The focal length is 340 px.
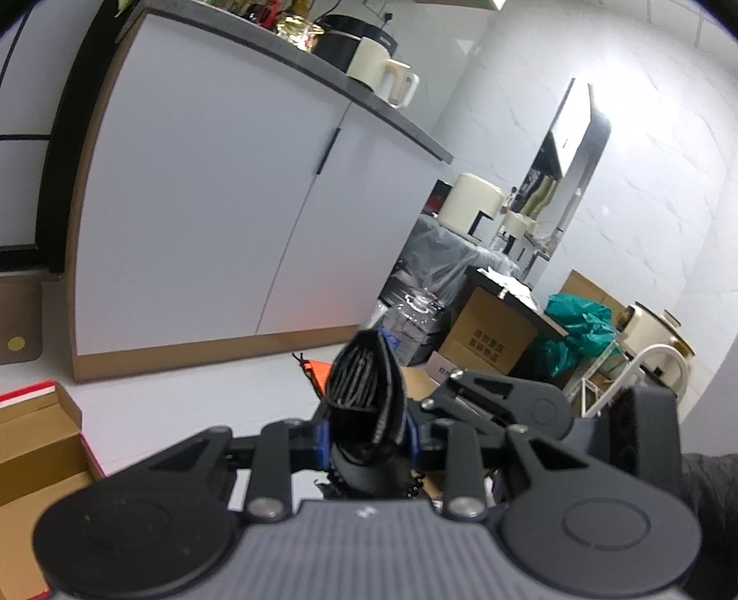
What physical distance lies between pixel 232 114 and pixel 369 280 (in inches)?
26.56

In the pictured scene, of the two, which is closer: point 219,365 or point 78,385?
point 78,385

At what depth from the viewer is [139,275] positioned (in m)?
0.51

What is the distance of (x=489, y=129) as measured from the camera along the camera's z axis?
4.554 feet

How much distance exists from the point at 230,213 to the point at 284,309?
1.078 feet

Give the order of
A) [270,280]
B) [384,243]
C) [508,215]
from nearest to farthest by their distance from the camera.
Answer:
1. [270,280]
2. [384,243]
3. [508,215]

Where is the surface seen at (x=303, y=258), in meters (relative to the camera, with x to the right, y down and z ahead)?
(-0.150, -0.162, 0.797)

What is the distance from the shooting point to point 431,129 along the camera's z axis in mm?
1533

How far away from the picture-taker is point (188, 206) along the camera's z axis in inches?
20.02

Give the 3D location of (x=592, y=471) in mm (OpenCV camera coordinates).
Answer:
(53, 34, 62)

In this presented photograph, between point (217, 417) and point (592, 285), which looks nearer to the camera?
point (217, 417)

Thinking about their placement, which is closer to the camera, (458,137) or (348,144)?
(348,144)

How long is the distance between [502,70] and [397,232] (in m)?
1.25

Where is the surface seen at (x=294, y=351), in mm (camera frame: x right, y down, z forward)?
(-215, 75, 996)

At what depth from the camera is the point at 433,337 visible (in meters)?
1.21

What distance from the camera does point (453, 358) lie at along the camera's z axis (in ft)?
3.77

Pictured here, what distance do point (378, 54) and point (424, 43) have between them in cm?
101.5

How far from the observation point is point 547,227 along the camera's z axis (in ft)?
10.74

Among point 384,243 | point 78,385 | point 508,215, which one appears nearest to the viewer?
point 78,385

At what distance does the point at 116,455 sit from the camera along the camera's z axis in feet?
1.48

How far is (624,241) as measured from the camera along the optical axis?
1.05m

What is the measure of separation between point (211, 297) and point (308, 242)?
258mm

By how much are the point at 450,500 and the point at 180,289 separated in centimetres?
66.4
